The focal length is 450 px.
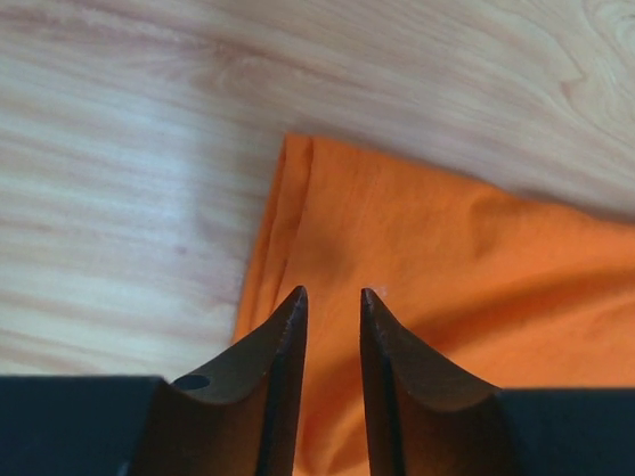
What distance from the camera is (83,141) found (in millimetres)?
141

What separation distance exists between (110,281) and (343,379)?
9.6cm

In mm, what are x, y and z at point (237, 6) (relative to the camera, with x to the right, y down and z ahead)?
(-23, -68, 131)

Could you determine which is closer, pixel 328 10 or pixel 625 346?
pixel 328 10

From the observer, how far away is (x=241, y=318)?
0.172m

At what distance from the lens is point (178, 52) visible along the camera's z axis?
0.439 ft

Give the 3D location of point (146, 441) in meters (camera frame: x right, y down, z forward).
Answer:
(-0.012, 0.015, 0.032)

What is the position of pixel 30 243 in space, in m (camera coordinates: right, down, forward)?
(-0.096, 0.002, 0.152)

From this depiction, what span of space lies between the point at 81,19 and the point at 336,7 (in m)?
0.073

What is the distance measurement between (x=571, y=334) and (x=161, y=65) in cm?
19.4

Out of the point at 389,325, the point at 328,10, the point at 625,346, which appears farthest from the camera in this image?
the point at 625,346

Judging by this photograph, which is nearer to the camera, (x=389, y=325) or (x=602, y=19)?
(x=389, y=325)

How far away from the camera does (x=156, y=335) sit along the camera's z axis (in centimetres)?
17.3

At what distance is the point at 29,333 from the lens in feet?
0.542

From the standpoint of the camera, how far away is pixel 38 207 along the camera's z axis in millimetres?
147

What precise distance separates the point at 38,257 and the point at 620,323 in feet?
0.778

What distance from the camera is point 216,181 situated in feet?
0.497

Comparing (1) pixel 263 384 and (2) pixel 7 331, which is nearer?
(1) pixel 263 384

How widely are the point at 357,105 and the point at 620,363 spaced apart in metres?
0.179

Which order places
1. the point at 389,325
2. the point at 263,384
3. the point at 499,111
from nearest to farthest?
the point at 263,384, the point at 389,325, the point at 499,111

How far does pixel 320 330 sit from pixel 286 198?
54mm

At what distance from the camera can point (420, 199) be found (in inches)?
6.08

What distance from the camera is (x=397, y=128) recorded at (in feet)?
0.499
